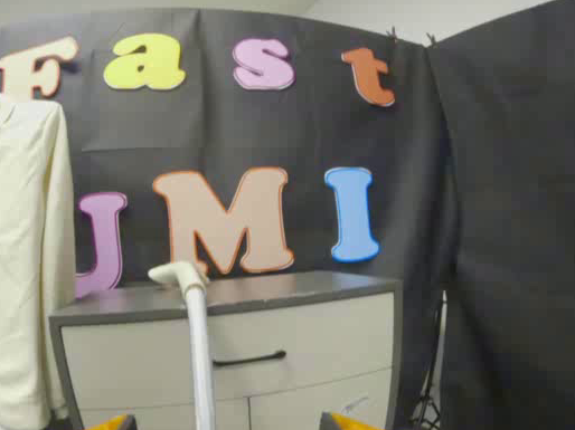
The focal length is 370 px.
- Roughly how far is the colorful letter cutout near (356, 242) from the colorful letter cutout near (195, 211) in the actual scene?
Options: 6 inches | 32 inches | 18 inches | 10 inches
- 18 inches
